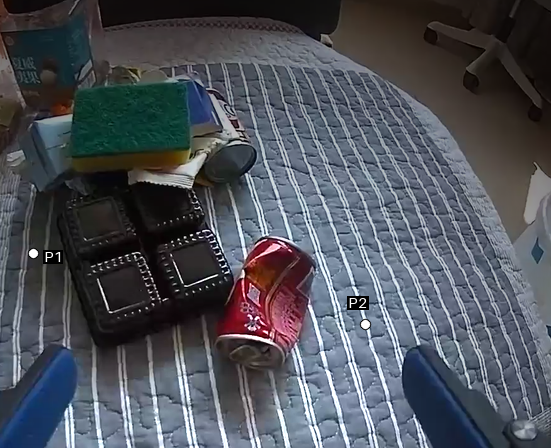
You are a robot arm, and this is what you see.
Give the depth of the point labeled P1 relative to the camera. 28.2 cm from the camera.
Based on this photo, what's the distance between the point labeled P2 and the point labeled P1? Around 28.5 cm.
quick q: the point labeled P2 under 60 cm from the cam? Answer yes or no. yes
